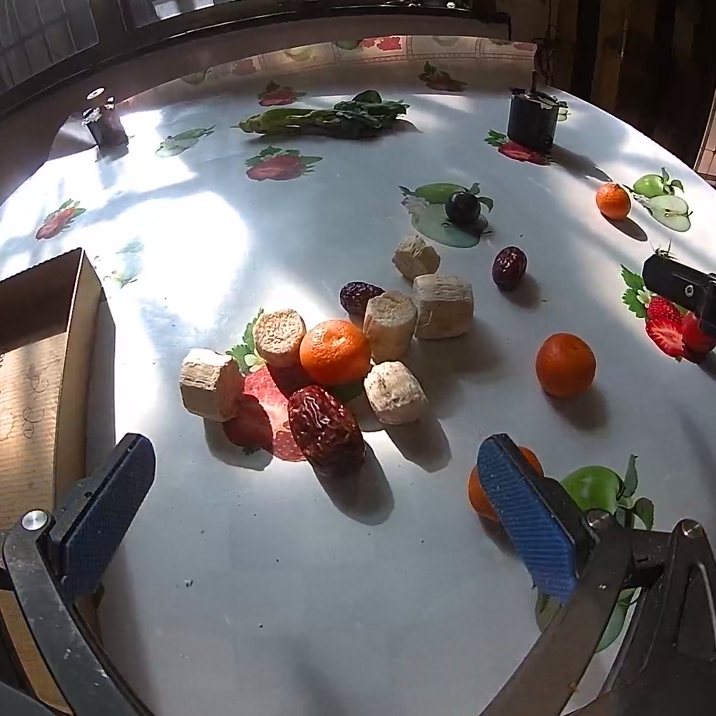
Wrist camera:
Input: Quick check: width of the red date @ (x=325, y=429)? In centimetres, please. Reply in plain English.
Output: A gripper closing on the red date @ (x=325, y=429) needs an opening of about 2.6 centimetres.
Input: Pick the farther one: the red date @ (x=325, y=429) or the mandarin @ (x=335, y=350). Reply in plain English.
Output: When the red date @ (x=325, y=429) and the mandarin @ (x=335, y=350) are compared by camera distance, the farther is the mandarin.
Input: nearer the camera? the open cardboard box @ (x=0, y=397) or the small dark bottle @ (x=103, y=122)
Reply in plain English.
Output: The nearer to the camera, of the open cardboard box @ (x=0, y=397) and the small dark bottle @ (x=103, y=122), is the open cardboard box.
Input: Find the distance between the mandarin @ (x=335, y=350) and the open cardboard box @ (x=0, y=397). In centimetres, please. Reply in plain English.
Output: The direct distance between the mandarin @ (x=335, y=350) and the open cardboard box @ (x=0, y=397) works out to 23.4 centimetres.
